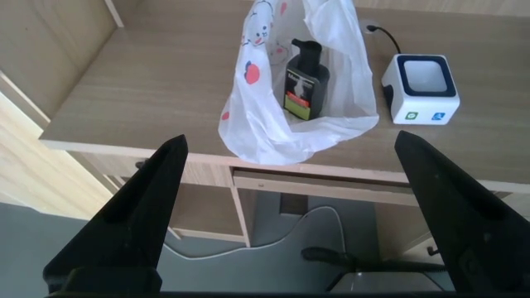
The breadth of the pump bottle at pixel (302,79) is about 2.7 inches.
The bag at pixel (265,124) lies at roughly 14.4 inches from the camera.
